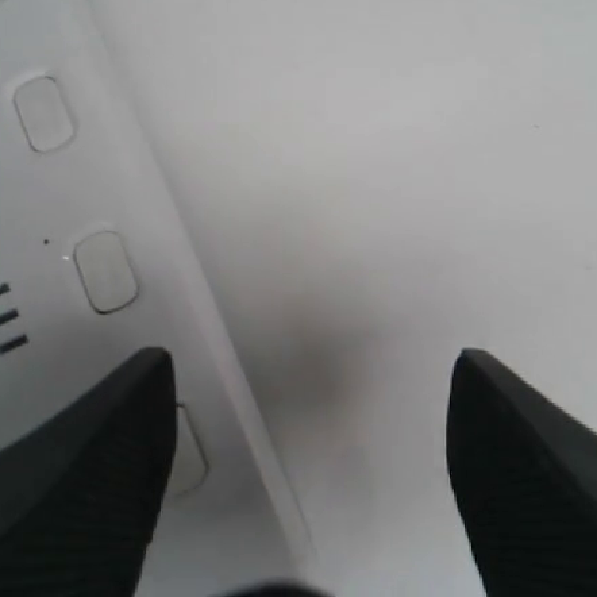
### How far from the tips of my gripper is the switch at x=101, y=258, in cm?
6.6 centimetres

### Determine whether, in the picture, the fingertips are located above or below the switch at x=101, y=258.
below

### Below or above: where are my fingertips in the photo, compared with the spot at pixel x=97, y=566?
above

